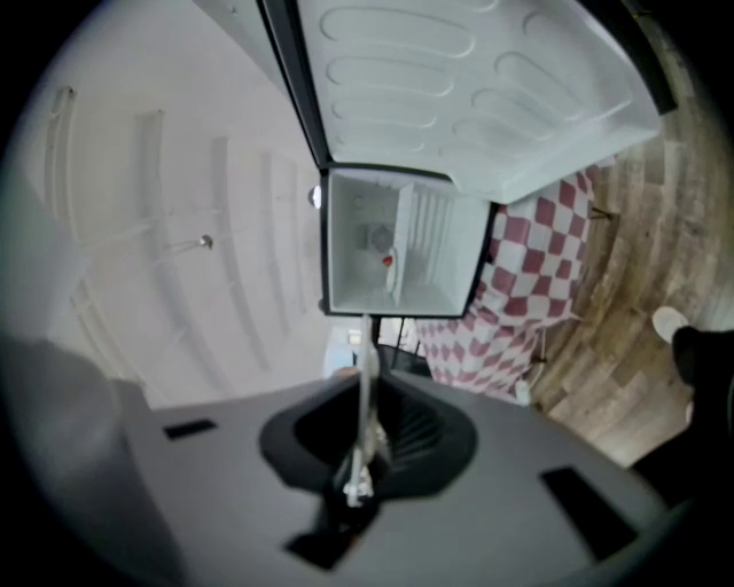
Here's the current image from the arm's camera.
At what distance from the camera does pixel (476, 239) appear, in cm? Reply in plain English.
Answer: The camera is separated from pixel (476, 239) by 43.2 centimeters.
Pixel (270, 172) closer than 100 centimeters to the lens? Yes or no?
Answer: no
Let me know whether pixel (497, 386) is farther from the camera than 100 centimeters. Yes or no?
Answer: no
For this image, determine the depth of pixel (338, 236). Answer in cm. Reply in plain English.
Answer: Seen from the camera, pixel (338, 236) lies at a depth of 48.2 centimeters.
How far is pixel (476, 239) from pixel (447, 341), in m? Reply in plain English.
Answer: Pixel (476, 239) and pixel (447, 341) sit about 0.428 meters from each other.
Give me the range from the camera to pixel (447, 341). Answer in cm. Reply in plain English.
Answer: From where the picture was taken, pixel (447, 341) is about 66.7 centimeters away.
